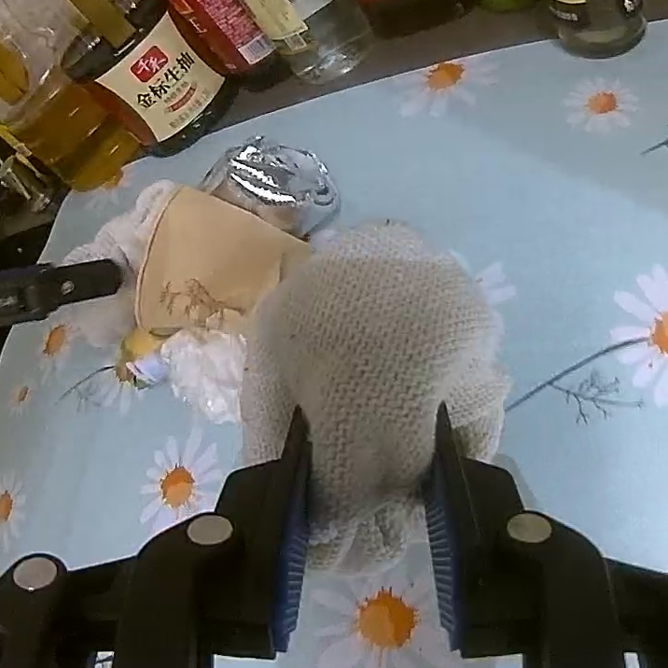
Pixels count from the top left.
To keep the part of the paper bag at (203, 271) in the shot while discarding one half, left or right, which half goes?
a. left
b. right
b
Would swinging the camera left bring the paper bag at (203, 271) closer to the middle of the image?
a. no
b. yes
b
